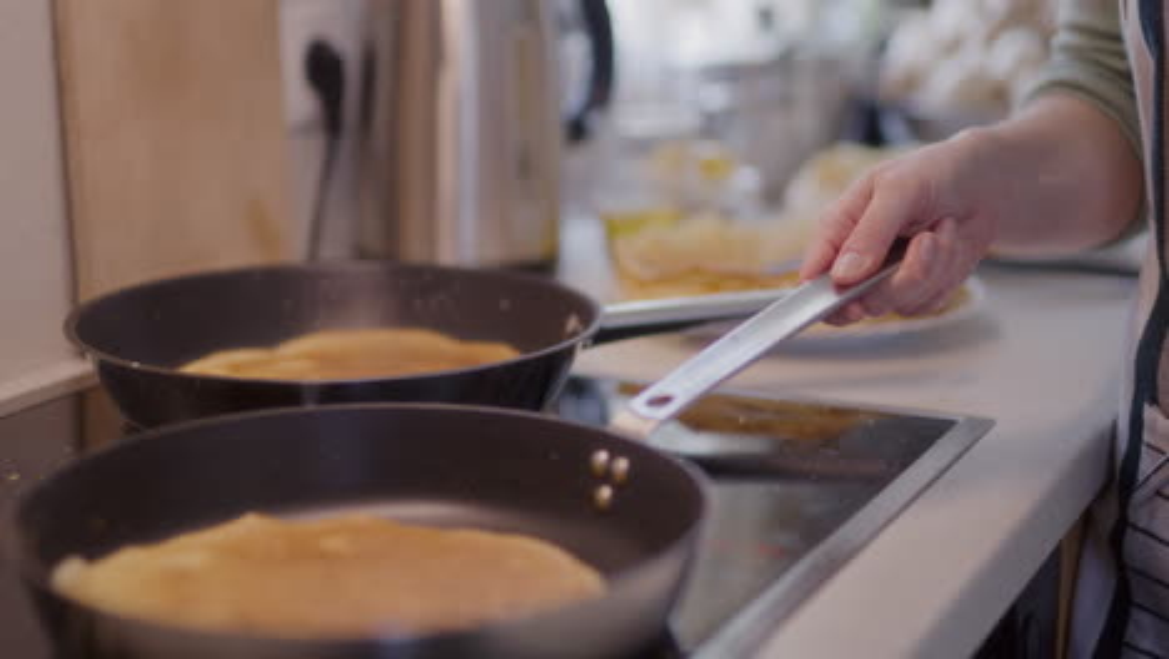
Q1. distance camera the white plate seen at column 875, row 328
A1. Roughly 127.6 cm.

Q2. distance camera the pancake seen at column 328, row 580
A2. Roughly 81.6 cm.

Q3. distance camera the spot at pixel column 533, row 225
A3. Roughly 151.6 cm.

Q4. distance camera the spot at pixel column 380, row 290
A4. Roughly 119.8 cm.

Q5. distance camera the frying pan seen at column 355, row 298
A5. Roughly 119.2 cm.

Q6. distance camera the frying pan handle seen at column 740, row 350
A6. Roughly 97.8 cm.

